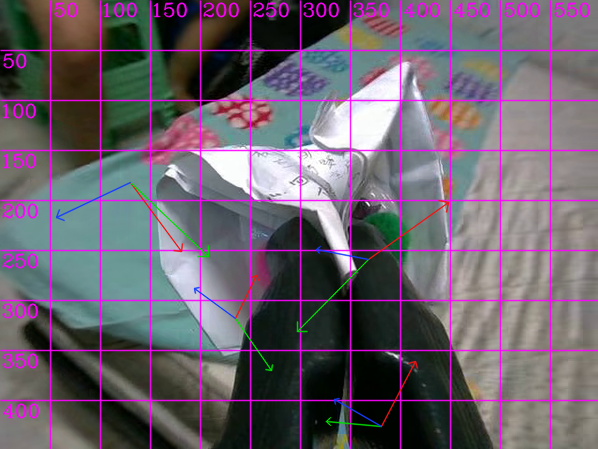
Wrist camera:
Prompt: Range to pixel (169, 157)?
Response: I'd estimate 57 centimeters.

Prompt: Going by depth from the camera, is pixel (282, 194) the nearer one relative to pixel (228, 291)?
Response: Yes

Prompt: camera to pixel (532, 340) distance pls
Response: I'd estimate 46 centimeters.

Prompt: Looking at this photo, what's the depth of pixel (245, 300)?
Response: I'd say 12 centimeters.

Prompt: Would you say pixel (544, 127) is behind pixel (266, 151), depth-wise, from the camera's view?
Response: Yes

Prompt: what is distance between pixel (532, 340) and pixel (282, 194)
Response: About 49 centimeters, straight-line.

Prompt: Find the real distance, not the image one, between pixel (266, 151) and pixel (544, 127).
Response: I get 98 centimeters.

